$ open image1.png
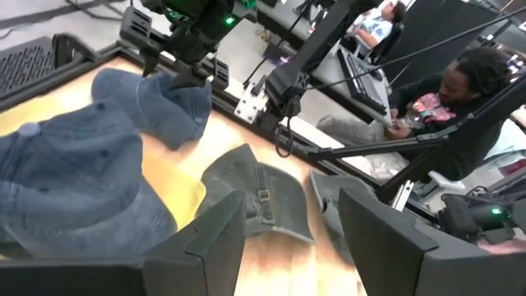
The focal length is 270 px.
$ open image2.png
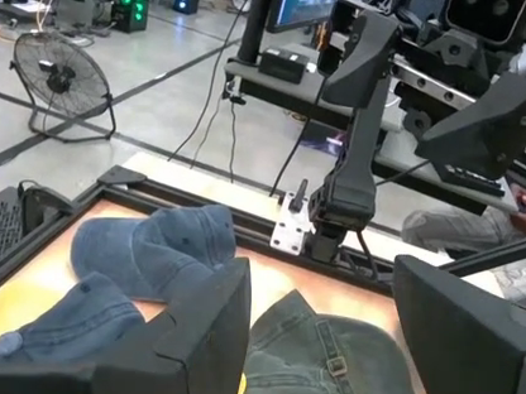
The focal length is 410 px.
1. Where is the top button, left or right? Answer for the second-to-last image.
left
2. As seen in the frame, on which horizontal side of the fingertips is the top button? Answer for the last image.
left
